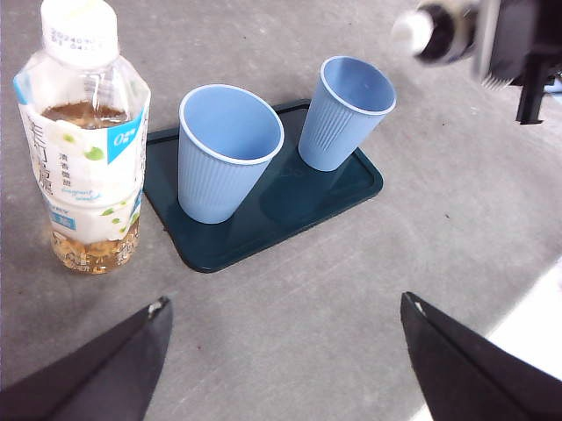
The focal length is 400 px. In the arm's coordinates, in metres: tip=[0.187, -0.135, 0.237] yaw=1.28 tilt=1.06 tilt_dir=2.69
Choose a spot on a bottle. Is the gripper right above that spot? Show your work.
Bottle: at (82, 96)
Where the gripper would land: below the image
Offset right in the image ≈ -0.094 m
Offset up in the image ≈ 0.109 m
Image right, in the arm's axes = (cos(yaw), sin(yaw)) = (cos(1.28), sin(1.28)) = (0.287, 0.958)
Image up, in the arm's axes = (-sin(yaw), cos(yaw)) = (-0.958, 0.287)
Move = offset right · image right + offset up · image up = -0.094 · (0.287, 0.958) + 0.109 · (-0.958, 0.287) = (-0.131, -0.059) m
Goal = tip + move = (0.187, -0.135) + (-0.131, -0.059) = (0.056, -0.194) m
Distance to move = √((-0.131)² + (-0.059)²) = 0.144 m
Lined up (within 0.02 m)? 0.144 ≥ 0.02, so no
